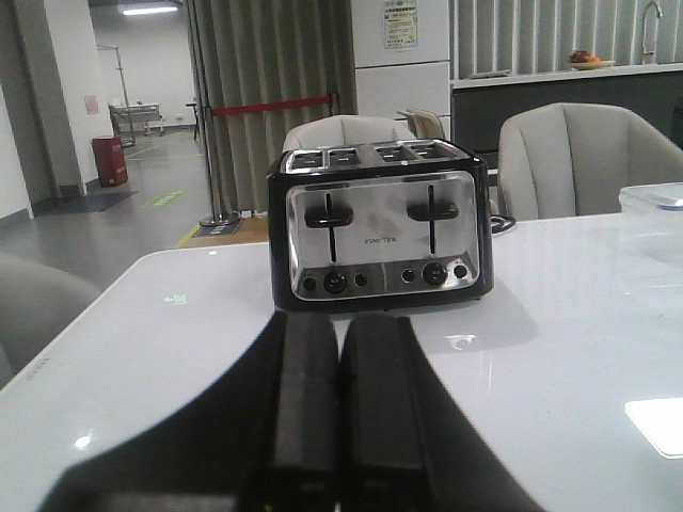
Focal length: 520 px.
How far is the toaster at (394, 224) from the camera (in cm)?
59.3
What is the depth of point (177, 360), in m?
0.556
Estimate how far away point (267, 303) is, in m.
0.683
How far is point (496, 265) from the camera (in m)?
0.750
